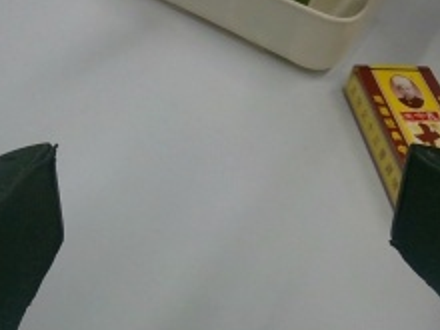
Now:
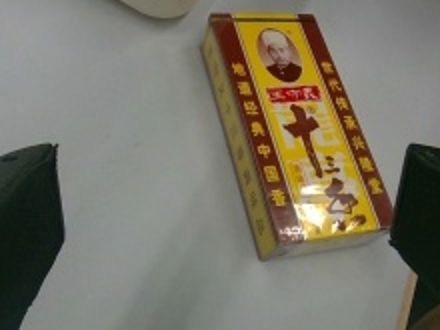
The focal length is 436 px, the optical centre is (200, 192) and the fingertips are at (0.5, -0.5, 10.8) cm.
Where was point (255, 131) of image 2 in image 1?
[394, 137]
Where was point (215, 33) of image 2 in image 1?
[357, 77]
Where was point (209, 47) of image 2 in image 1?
[352, 87]
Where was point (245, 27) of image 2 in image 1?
[379, 73]
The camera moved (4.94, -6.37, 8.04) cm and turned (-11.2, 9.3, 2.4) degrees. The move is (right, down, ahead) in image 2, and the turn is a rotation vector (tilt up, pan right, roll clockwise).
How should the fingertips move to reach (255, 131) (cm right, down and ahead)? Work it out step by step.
Same point in image 1: (394, 137)
Lens distortion: small
Corrected for the turn = (394, 137) rotated by (11.2, -9.3, -2.4) degrees = (317, 46)
Parallax in y = 46 − 131 = -85 px
Pixels from centre = 46 − 192 = -146 px
Depth = (focal length × move down − pixels from centre × move ahead) ÷ parallax = (436 × (-6.37) − (-146) × 8.04) ÷ (-85) = (-2777.32 − (-1173.84)) ÷ (-85) = -1603.48 ÷ (-85) = 18.9 cm
Right of the camera = (x − centre x) × depth ÷ focal length = (255 − 200) × 18.9 ÷ 436 = 2.4 cm
Down from the camera = (y − centre y) × depth ÷ focal length = (131 − 192) × 18.9 ÷ 436 = -2.6 cm
Offset = (right, down, depth) − fingertips = (2.4, -2.6, 18.9) − (0.5, -0.5, 10.8) = (1.9, -2.1, 8.1) cm
Would closing now pinch that exact spot? no
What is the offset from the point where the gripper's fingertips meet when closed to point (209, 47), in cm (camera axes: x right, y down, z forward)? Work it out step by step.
Same point in image 1: (352, 87)
Lens distortion: small
Corrected for the turn = (352, 87) rotated by (11.2, -9.3, -2.4) degrees = (277, -7)
Parallax in x = 277 − 209 = 68 px
Pixels from centre = 277 − 200 = 77 px
Depth = (focal length × move right − pixels from centre × move ahead) ÷ parallax = (436 × 4.94 − 77 × 8.04) ÷ 68 = (2153.84 − 619.08) ÷ 68 = 1534.76 ÷ 68 = 22.6 cm
Right of the camera = (x − centre x) × depth ÷ focal length = (209 − 200) × 22.6 ÷ 436 = 0.5 cm
Down from the camera = (y − centre y) × depth ÷ focal length = (47 − 192) × 22.6 ÷ 436 = -7.5 cm
Offset = (right, down, depth) − fingertips = (0.5, -7.5, 22.6) − (0.5, -0.5, 10.8) = (0.0, -7.0, 11.8) cm
Would closing now pinch that exact spot? no
